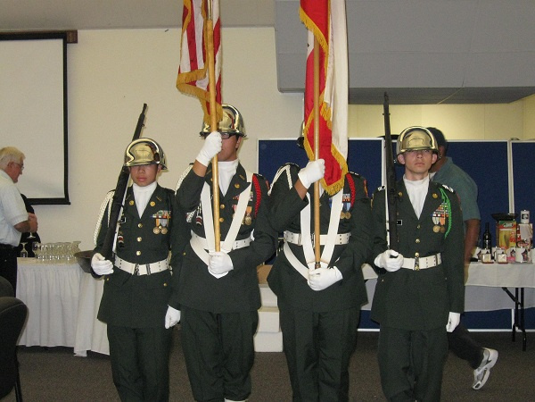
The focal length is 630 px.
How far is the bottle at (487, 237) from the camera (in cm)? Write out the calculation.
Edges: (487, 222), (487, 249)
Actual size ≈ 24.7 cm
Size in the image = 249 - 222 = 27 px
Depth = focal length * actual size / size in the image = 630 * 24.7 / 27 = 576.3 cm
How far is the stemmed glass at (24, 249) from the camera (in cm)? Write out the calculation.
Edges: (24, 242), (24, 257)
Actual size ≈ 14.8 cm
Size in the image = 257 - 242 = 15 px
Depth = focal length * actual size / size in the image = 630 * 14.8 / 15 = 621.6 cm
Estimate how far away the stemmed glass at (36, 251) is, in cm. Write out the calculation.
Edges: (36, 242), (36, 259)
Actual size ≈ 15.5 cm
Size in the image = 259 - 242 = 17 px
Depth = focal length * actual size / size in the image = 630 * 15.5 / 17 = 574.4 cm
